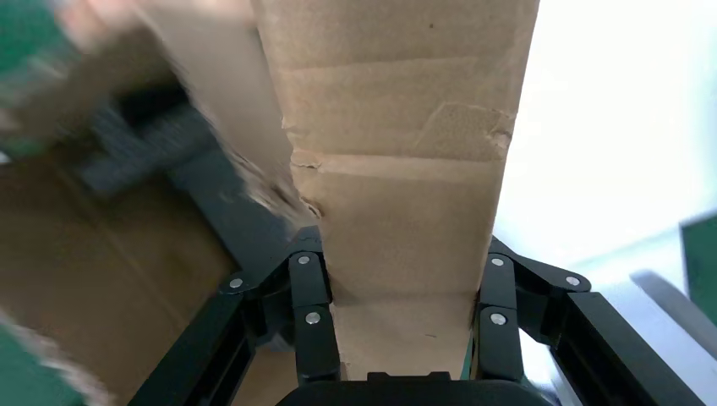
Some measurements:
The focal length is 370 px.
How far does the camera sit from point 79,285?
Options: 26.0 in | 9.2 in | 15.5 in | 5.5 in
15.5 in

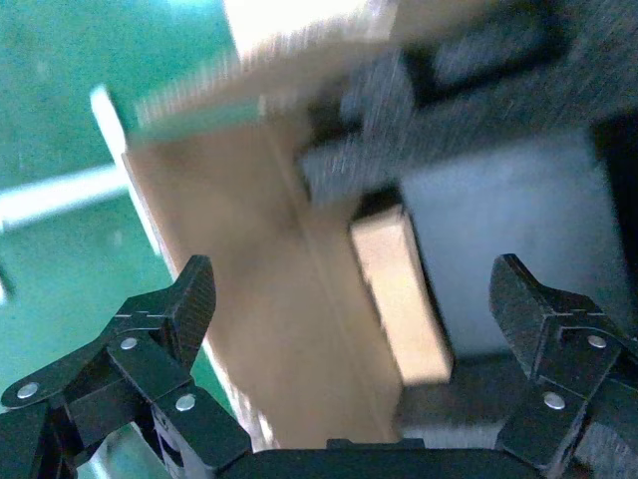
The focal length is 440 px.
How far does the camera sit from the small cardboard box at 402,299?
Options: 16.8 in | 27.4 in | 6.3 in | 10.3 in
16.8 in

